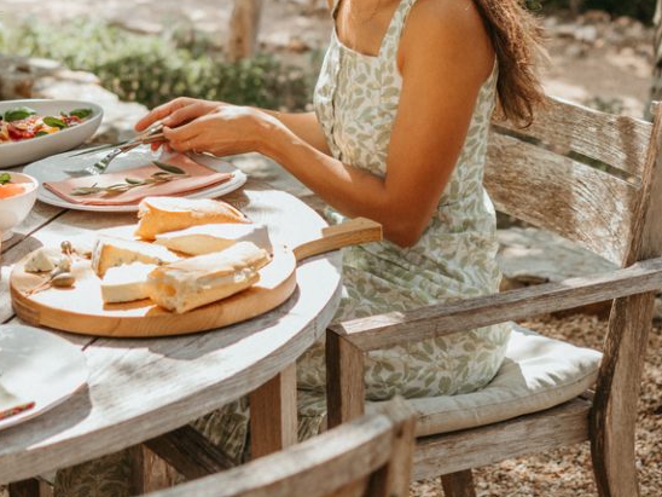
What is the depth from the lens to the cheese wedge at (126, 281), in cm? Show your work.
Edges: (100, 283), (149, 283)
Real span parallel to the image plane ≈ 6.3 cm
Apparent span = 149 - 100 = 49 px
Focal length ≈ 1340 px
Distance = focal length * real span / apparent span = 1340 * 6.3 / 49 = 172.3 cm
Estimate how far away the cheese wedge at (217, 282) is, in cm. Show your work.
Edges: (149, 295), (271, 256)
Real span parallel to the image plane ≈ 16.1 cm
Apparent span = sqrt((271 - 149)^2 + (295 - 256)^2) = 128 px
Distance = focal length * real span / apparent span = 1340 * 16.1 / 128 = 168.5 cm
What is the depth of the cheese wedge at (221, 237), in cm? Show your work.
Edges: (155, 241), (270, 237)
Real span parallel to the image plane ≈ 15.4 cm
Apparent span = sqrt((270 - 155)^2 + (241 - 237)^2) = 115 px
Distance = focal length * real span / apparent span = 1340 * 15.4 / 115 = 179.4 cm
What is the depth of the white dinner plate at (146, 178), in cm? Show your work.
Edges: (36, 182), (247, 178)
Real span parallel to the image plane ≈ 35.9 cm
Apparent span = sqrt((247 - 36)^2 + (182 - 178)^2) = 211 px
Distance = focal length * real span / apparent span = 1340 * 35.9 / 211 = 228.0 cm
